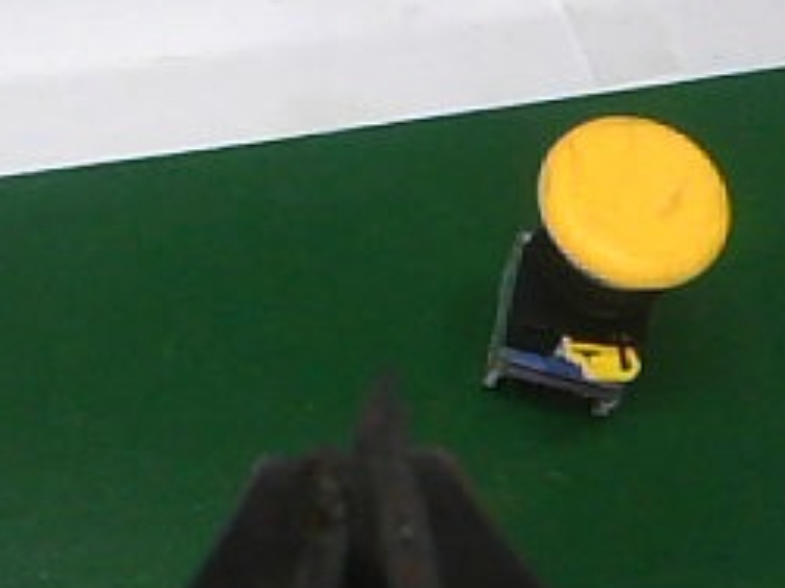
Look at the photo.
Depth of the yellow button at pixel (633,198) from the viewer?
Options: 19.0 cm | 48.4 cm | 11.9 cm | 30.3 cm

30.3 cm

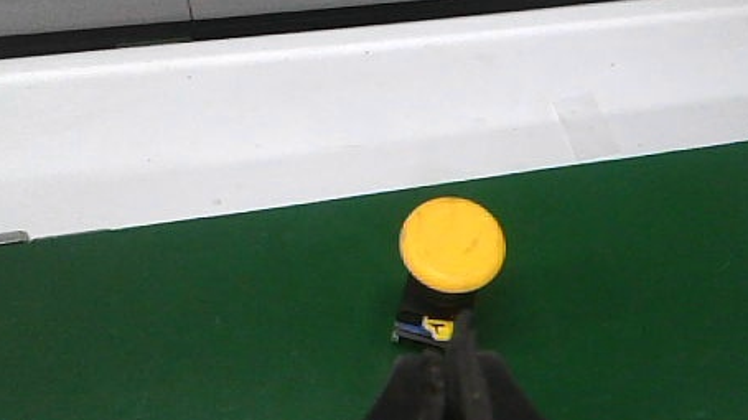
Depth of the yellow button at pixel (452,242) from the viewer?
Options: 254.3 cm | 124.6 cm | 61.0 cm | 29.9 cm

29.9 cm

